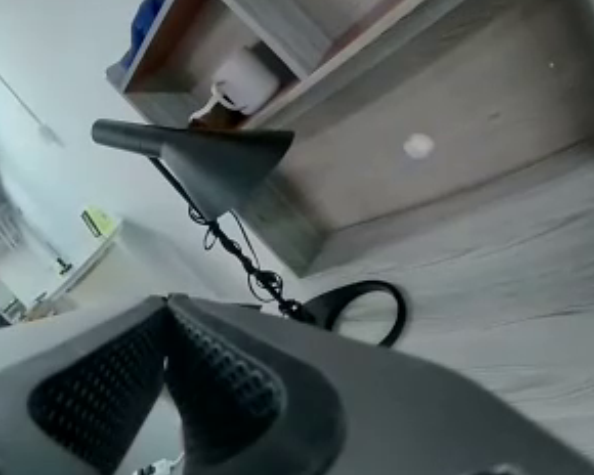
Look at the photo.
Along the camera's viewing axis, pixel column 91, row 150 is 94.3 centimetres out.
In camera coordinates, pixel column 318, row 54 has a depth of 39.4 centimetres.
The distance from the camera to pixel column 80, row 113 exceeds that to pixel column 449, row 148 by 26.3 centimetres.
